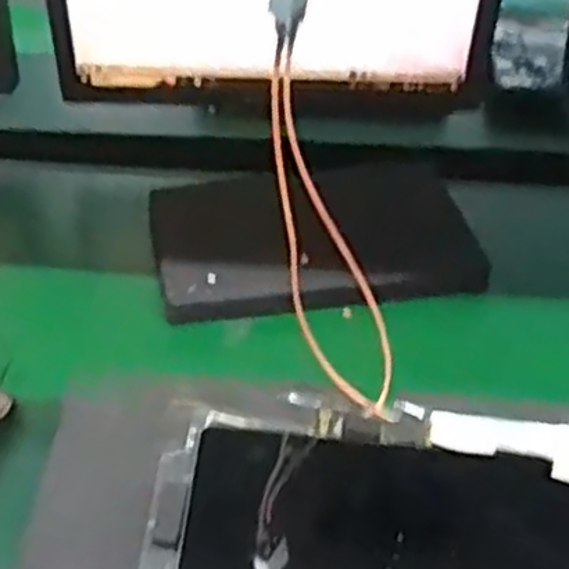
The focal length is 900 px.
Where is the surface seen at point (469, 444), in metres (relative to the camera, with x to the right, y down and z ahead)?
(0.108, 0.095, 0.541)

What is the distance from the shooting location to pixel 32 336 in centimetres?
71.2

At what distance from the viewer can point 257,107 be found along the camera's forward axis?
2.932 ft

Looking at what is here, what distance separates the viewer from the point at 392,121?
947 mm

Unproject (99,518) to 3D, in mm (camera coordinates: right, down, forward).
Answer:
(-104, 131, 493)

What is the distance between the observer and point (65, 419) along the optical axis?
54.5 centimetres

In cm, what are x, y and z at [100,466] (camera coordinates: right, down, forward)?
(-10.8, 10.7, 51.8)

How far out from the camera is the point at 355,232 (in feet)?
2.619

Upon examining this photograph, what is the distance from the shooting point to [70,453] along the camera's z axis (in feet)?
1.716

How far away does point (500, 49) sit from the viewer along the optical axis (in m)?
0.943

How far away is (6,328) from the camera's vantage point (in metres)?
0.705

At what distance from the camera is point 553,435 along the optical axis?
54.6 centimetres
